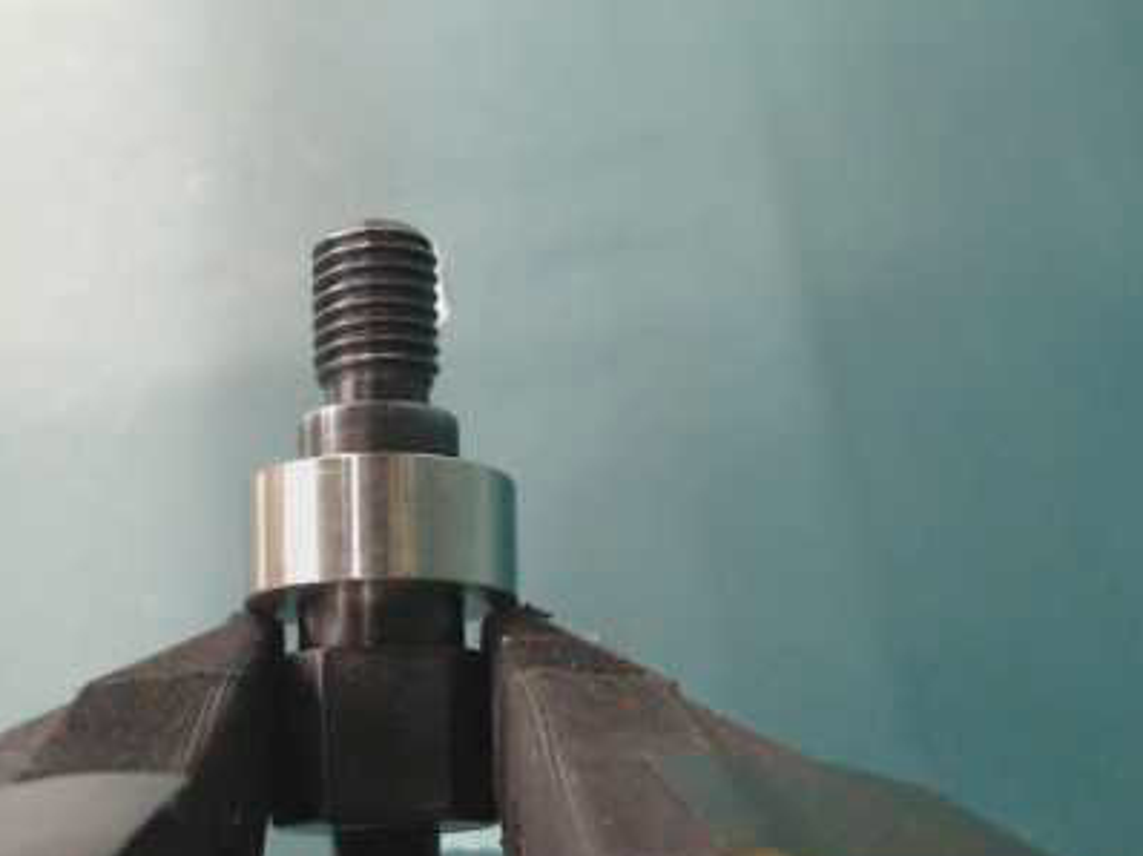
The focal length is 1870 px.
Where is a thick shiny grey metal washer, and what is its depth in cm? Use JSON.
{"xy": [354, 515], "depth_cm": 15.6}
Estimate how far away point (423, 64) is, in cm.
31.0
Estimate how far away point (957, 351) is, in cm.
27.1
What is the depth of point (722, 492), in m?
0.264
